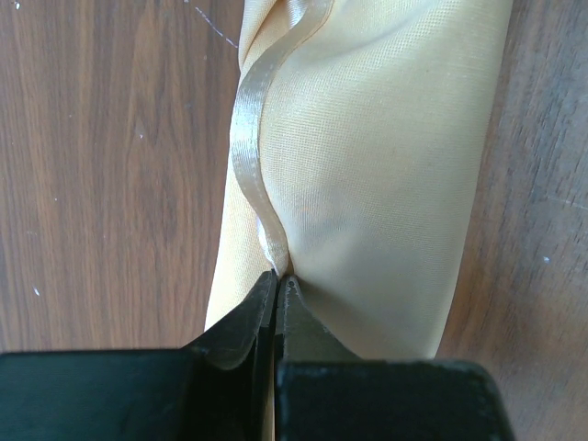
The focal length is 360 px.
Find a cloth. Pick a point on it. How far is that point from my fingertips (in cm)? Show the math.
Where the fingertips would meet: at (280, 282), depth ≈ 14.8 cm
Cloth: at (364, 100), depth ≈ 11.5 cm
Ahead = object depth − fingertip depth = 11.5 − 14.8 = -3.3 cm
Right of the fingertips ≈ 2.9 cm
Down from the fingertips ≈ -6.4 cm
Straight-line distance = √(ahead² + right² + down²) = √((-3.3)² + 2.9² + (-6.4)²) = 7.8 cm
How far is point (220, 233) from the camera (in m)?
0.17
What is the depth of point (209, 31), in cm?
14.8
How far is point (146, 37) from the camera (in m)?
0.16
